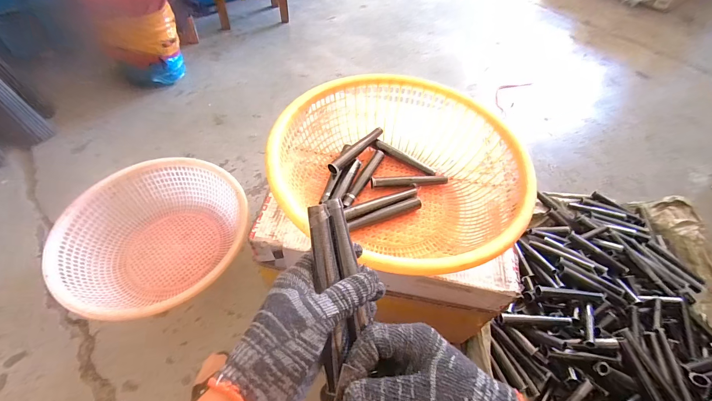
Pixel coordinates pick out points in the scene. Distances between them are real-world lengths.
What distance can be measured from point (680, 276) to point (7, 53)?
2287 mm

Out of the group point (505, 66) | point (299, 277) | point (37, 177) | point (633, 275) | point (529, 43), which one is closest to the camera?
point (299, 277)

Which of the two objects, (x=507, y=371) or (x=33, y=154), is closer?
(x=507, y=371)

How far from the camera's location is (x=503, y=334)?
2.248 ft

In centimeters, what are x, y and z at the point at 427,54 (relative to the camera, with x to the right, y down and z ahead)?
(32.8, -67.3, 143.6)

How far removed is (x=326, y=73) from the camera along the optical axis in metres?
1.309

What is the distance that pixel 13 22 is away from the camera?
1.131 meters

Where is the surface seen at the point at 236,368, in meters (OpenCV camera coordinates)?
(-0.076, 0.107, 0.198)

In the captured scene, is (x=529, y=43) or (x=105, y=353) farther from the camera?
(x=529, y=43)

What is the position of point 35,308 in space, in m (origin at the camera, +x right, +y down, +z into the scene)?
(-0.707, 0.239, 0.686)

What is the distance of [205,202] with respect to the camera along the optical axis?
874 mm

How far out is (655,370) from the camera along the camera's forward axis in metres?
0.619

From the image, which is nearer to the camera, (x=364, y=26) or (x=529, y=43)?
(x=364, y=26)

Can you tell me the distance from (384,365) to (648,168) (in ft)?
4.178

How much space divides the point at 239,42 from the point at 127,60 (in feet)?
1.499

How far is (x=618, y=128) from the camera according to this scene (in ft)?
3.966

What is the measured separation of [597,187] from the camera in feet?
3.421

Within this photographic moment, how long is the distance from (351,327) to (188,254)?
0.685m

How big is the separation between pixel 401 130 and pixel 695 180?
113.6cm

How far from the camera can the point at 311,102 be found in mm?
558

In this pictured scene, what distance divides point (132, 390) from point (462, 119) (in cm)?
85.4

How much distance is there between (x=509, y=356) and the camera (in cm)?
67.5

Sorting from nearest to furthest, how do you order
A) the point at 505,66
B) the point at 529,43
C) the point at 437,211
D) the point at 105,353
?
1. the point at 437,211
2. the point at 105,353
3. the point at 505,66
4. the point at 529,43
